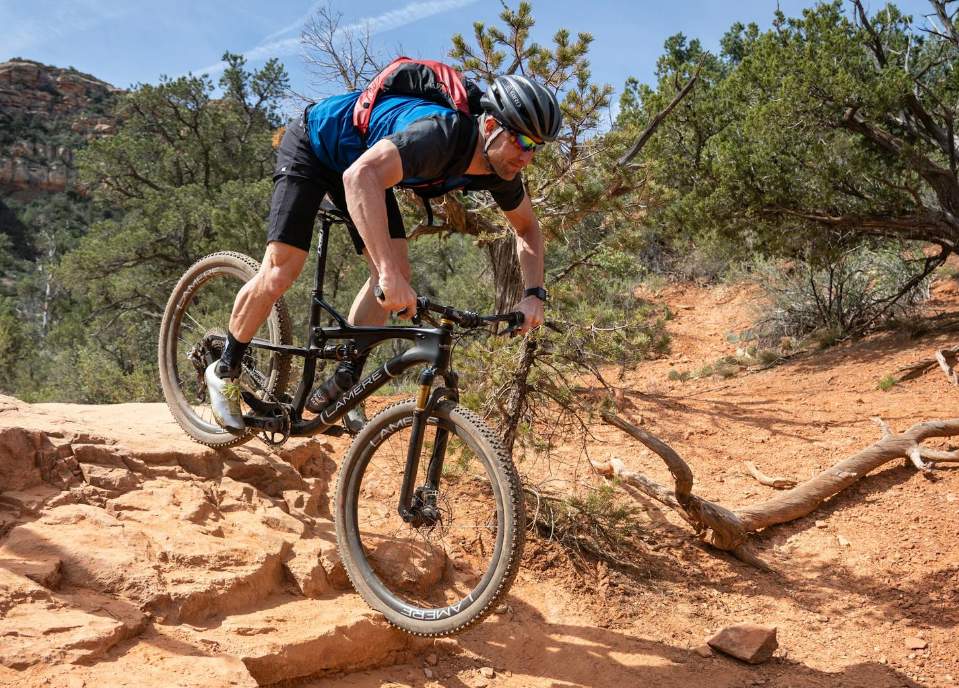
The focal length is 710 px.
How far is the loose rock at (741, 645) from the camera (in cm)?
335.0
